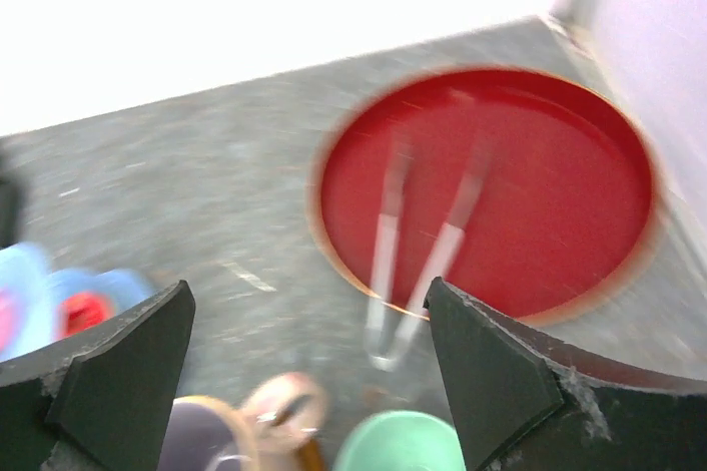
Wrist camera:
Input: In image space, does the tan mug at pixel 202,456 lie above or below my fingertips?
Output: In the picture, the tan mug at pixel 202,456 is below the fingertips.
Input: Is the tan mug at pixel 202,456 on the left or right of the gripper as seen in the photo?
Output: Hmm, left.
